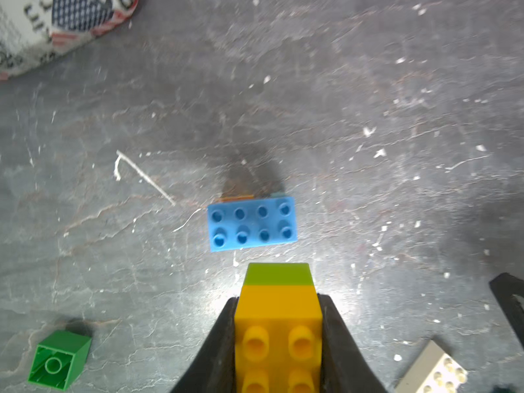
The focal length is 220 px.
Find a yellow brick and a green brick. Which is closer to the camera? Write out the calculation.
Yellow brick: pixel (278, 320), depth: about 7.5 cm
Green brick: pixel (263, 273), depth: about 10.0 cm
Depths: 7.5 < 10.0
Answer: yellow brick
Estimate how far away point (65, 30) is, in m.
0.177
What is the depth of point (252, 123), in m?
0.213
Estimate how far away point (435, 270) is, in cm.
23.3
